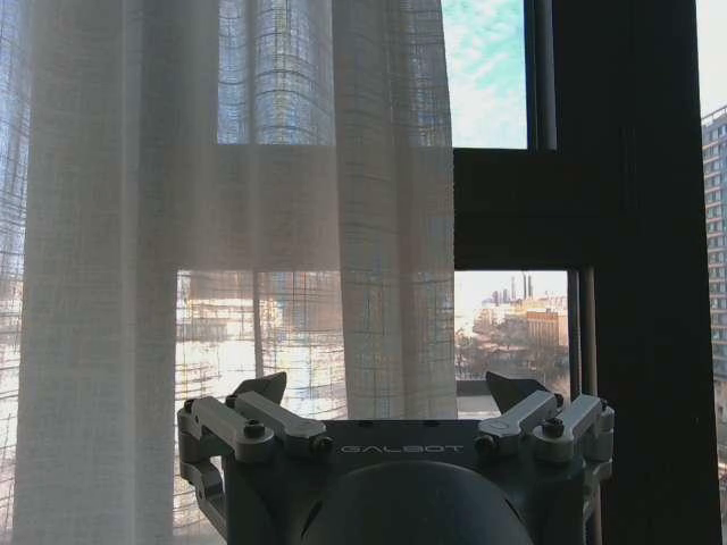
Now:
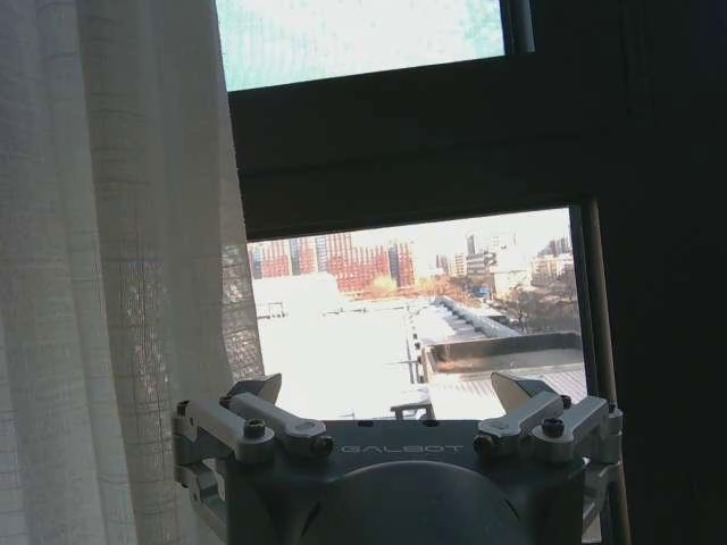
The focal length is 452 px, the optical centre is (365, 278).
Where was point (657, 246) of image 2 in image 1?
[634, 309]
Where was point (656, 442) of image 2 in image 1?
[625, 463]
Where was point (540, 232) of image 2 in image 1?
[545, 288]
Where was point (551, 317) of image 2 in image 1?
[548, 357]
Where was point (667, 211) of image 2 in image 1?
[643, 283]
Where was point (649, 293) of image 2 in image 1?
[627, 344]
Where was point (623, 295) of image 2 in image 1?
[607, 344]
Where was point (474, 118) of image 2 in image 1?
[507, 195]
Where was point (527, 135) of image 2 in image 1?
[546, 213]
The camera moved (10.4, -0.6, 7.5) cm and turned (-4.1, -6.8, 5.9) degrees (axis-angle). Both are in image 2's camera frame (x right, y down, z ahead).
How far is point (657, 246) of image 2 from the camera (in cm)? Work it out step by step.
Same point in image 1: (634, 309)
Lens distortion: small
Without the rotation = (634, 309) rotated by (4.1, 6.8, -5.9) degrees = (713, 245)
Shift in x = 713 - 657 = 56 px
Pixels from centre = 713 - 365 = 348 px
Depth = (focal length × move right - pixels from centre × move ahead) / shift = (452 × 10.4 - 348 × 7.5) / 56 = (4700.8 - 2610) / 56 = 2090.8 / 56 = 37.3 cm
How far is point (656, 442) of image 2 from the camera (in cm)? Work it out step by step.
Same point in image 1: (625, 463)
Lens distortion: small
Without the rotation = (625, 463) rotated by (4.1, 6.8, -5.9) degrees = (712, 408)
Shift in x = 712 - 656 = 56 px
Pixels from centre = 712 - 365 = 347 px
Depth = (focal length × move right - pixels from centre × move ahead) / shift = (452 × 10.4 - 347 × 7.5) / 56 = (4700.8 - 2602.5) / 56 = 2098.3 / 56 = 37.5 cm
